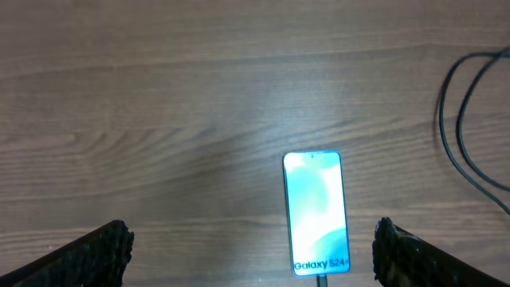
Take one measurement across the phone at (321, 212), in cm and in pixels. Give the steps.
True span ≈ 7.6 cm
Edge pixels: (287, 215), (345, 210)
Span in pixels = sqrt((345 - 287)^2 + (215 - 210)^2) = 58 px
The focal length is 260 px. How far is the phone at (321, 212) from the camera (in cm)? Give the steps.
Depth = focal length * true span / span in pixels = 260 * 7.6 / 58 = 34.1 cm
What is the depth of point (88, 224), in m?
0.334
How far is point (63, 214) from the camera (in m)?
0.334
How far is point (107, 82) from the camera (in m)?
0.344
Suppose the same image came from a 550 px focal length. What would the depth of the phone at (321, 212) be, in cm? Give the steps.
Depth = focal length * true span / span in pixels = 550 * 7.6 / 58 = 72.1 cm
